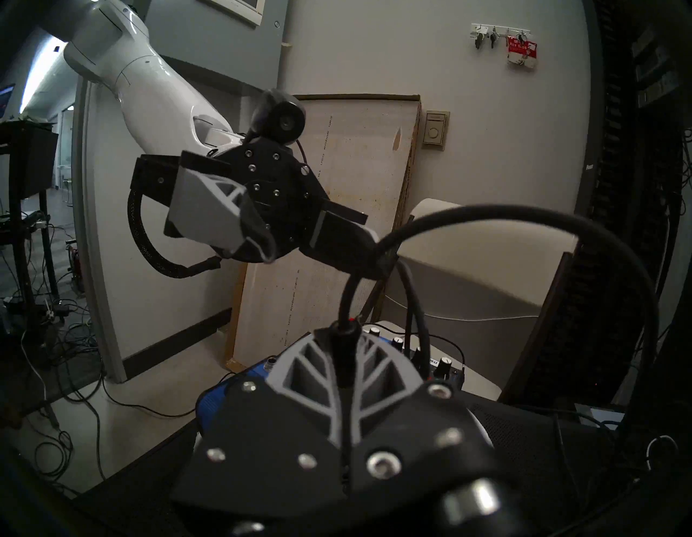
The scene depth at point x=145, y=388 is 960 mm.
The scene depth at point x=501, y=102 is 835 mm.
The scene depth at point x=220, y=336 is 1392 mm.
